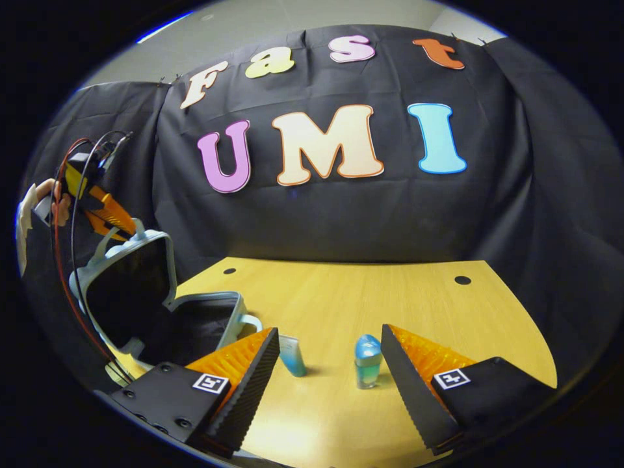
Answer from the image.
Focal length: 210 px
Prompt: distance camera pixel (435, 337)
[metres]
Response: 0.340

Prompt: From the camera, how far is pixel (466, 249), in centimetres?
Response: 62.8

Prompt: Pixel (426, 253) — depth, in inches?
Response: 26.8

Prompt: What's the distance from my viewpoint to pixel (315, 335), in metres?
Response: 0.425

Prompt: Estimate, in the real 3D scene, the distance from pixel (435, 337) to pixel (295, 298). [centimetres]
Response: 40.3

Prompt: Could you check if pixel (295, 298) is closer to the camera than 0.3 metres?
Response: no

